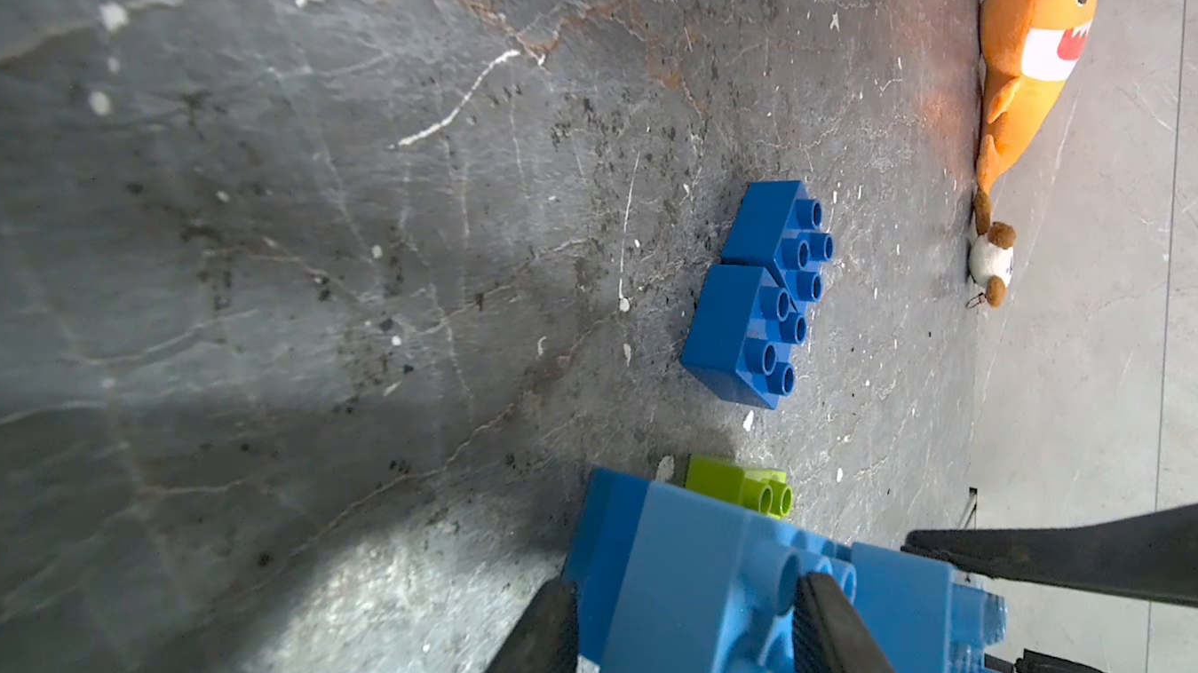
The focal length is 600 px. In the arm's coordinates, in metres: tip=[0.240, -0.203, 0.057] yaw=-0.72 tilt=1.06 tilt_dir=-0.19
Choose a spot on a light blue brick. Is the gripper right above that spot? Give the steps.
Light blue brick: pixel (692, 645)
Where the gripper would land: (683, 617)
Gap right in the image ~ -0.005 m
Gap up in the image ~ 0.000 m
Image right, in the arm's axes = (cos(yaw), sin(yaw)) = (cos(-0.72), sin(-0.72)) = (0.752, -0.659)
Image up, in the arm's axes = (-sin(yaw), cos(yaw)) = (0.659, 0.752)
Move = gap right * image right + gap up * image up = -0.005 * (0.752, -0.659) + 0.000 * (0.659, 0.752) = (-0.004, 0.003) m
Goal = tip + move = (0.240, -0.203) + (-0.004, 0.003) = (0.236, -0.200) m
Distance to move = sqrt((-0.004)**2 + 0.003**2) = 0.005 m
Lined up (within 0.02 m)? 0.005 < 0.02, so yes
